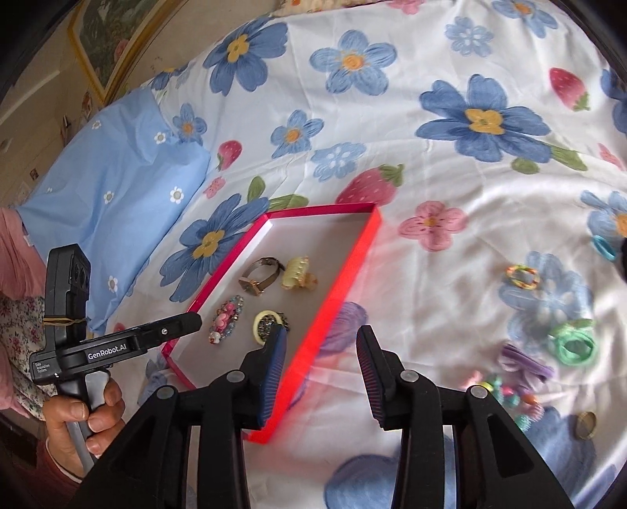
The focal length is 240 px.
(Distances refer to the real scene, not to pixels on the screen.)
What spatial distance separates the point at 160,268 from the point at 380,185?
50.3 centimetres

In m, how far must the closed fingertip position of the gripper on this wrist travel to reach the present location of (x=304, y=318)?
0.12

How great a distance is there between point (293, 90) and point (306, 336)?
0.53 metres

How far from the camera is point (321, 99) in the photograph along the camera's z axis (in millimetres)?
440

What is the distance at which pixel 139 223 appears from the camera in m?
0.54

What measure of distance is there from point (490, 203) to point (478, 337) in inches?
6.52

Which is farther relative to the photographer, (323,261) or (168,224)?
(168,224)

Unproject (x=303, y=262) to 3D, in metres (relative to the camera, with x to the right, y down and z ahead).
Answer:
(-0.015, -0.006, 0.264)

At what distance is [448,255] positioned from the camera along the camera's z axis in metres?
0.22

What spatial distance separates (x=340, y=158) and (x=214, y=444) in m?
0.46

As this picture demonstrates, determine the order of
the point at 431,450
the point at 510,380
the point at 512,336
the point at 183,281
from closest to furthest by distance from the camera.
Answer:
the point at 431,450, the point at 510,380, the point at 512,336, the point at 183,281

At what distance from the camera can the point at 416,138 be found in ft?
1.21

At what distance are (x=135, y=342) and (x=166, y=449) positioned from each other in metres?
0.12

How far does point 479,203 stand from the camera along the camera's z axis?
0.757ft

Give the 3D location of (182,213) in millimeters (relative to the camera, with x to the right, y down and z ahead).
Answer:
(-394, -157, 609)

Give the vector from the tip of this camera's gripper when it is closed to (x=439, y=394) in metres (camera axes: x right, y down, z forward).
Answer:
(0.039, 0.005, -0.066)

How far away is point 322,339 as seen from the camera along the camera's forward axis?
20.9 centimetres

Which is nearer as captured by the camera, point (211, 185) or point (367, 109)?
point (367, 109)

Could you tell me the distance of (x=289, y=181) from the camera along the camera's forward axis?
46.2 centimetres

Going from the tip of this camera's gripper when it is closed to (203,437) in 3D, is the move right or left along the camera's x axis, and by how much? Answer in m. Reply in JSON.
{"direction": "left", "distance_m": 0.032}

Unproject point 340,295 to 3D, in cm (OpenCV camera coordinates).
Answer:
(2.2, 2.6, 22.7)

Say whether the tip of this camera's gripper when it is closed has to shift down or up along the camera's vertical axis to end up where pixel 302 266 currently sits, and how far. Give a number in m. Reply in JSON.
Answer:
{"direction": "up", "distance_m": 0.038}

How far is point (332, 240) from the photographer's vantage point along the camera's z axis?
0.31 meters

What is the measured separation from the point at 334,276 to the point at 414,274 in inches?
3.42

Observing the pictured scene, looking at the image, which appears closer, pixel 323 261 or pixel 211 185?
pixel 323 261

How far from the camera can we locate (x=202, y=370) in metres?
0.25

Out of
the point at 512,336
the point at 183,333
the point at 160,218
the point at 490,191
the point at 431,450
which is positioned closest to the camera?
the point at 431,450
